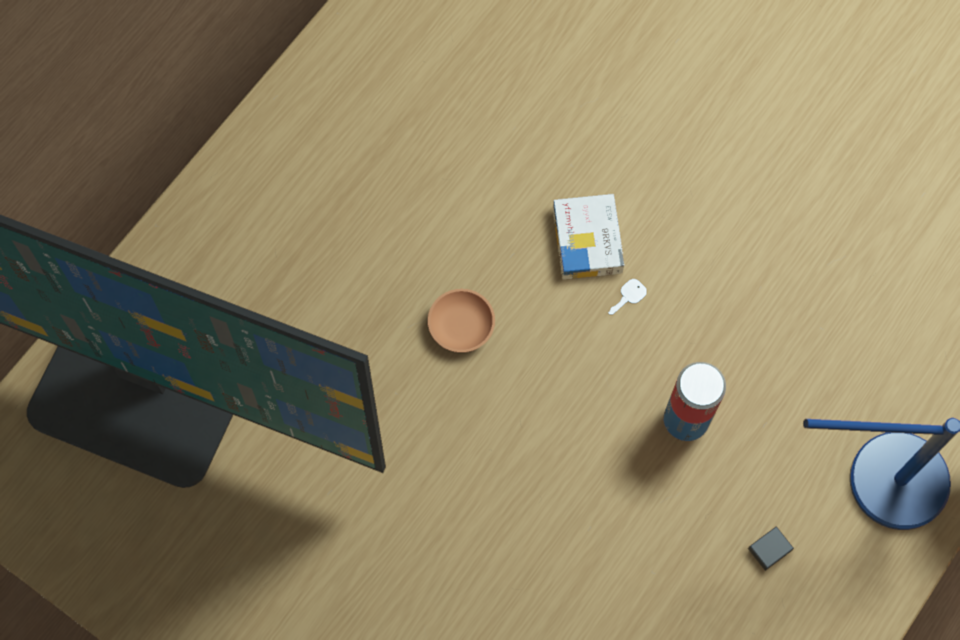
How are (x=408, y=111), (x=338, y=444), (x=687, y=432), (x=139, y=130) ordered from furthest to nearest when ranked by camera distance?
1. (x=139, y=130)
2. (x=408, y=111)
3. (x=687, y=432)
4. (x=338, y=444)

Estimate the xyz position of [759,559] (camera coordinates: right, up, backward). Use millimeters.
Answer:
(308, -264, -1879)

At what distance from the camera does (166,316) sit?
1.585m

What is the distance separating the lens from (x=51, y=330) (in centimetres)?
181.6

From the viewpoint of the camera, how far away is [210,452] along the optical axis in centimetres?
191.6

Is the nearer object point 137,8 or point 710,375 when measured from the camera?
point 710,375

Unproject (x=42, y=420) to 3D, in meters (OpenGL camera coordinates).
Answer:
(-0.494, -0.113, -1.927)

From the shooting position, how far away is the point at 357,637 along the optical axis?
185.8 centimetres

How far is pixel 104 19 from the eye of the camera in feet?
9.354

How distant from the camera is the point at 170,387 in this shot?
6.054ft

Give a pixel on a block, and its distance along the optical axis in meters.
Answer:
[770, 548], 1.880 meters

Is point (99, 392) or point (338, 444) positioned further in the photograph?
point (99, 392)

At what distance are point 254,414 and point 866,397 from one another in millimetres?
698

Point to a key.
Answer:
(630,294)

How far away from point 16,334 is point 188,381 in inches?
38.19

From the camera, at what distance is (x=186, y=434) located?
192.3cm

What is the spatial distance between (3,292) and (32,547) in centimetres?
31.5

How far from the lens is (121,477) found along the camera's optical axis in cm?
191.6

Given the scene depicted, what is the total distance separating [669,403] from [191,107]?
1222 millimetres
